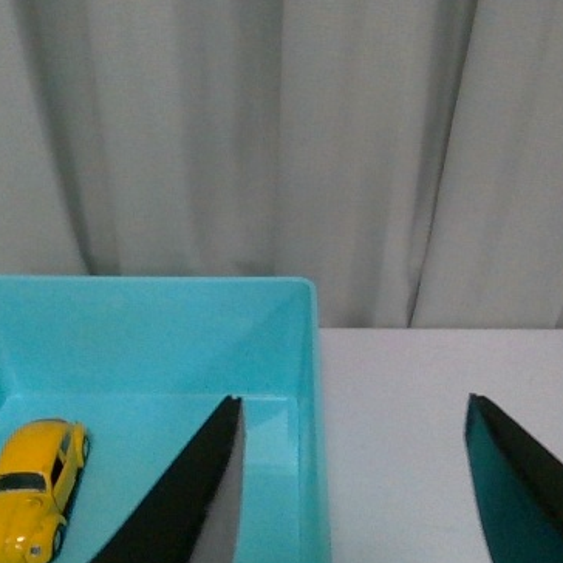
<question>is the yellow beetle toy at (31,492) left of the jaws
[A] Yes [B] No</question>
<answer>A</answer>
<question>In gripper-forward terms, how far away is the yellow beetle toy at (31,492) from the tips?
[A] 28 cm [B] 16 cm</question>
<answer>B</answer>
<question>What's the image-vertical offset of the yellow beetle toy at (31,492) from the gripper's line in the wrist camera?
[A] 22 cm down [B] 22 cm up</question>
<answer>A</answer>
